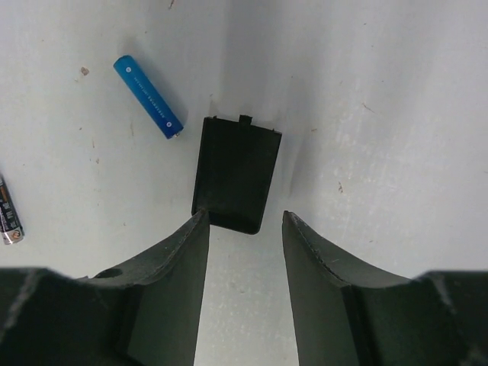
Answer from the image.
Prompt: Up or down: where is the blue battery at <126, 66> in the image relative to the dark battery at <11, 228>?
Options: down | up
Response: up

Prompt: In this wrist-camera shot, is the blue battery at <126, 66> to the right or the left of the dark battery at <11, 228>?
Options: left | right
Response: right

